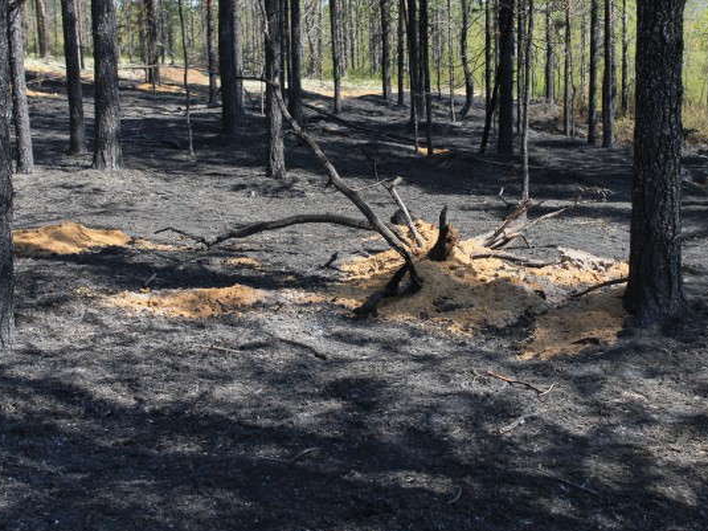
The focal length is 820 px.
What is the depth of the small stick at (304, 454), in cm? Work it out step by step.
Edge pixels: (287, 462), (317, 447)
Physical span ≈ 20.2 cm
Span in the image = √((317 - 287)² + (462 - 447)²) = 34 px
Distance = focal length · physical span / span in the image = 820 · 20.2 / 34 = 487.2 cm
